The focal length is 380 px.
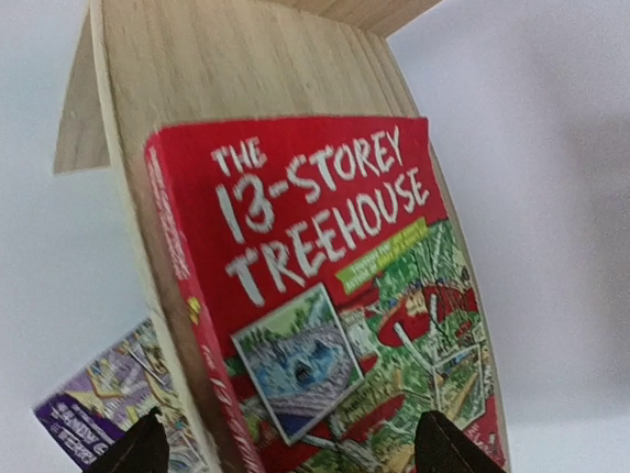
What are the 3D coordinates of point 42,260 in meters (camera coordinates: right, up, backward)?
(-0.219, -0.018, -0.249)

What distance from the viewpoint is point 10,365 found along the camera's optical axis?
210mm

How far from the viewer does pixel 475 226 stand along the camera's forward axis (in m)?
0.367

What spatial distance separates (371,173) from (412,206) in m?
0.027

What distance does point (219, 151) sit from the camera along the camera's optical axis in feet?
0.368

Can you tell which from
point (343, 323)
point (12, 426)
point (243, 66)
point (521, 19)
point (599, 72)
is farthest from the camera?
point (521, 19)

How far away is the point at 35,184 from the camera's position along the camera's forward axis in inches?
10.10

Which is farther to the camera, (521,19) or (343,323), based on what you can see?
(521,19)

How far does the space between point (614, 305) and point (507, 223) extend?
0.136 metres

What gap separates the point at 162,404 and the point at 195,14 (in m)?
0.272

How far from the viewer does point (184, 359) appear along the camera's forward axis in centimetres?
10.5

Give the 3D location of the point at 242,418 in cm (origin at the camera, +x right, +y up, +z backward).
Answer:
(-2.0, -5.1, -9.7)

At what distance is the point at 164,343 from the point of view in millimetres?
110

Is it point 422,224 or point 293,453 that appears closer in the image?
point 293,453

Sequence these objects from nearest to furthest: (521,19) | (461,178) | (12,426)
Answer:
(12,426)
(521,19)
(461,178)

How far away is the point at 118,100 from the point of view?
110 mm

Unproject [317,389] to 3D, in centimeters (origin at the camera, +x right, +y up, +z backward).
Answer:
(0.1, -4.9, -11.4)

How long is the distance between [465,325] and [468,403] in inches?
1.55

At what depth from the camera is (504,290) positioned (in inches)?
14.05

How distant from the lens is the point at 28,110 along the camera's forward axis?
260mm

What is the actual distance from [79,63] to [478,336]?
0.253 metres

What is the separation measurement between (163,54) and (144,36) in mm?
11
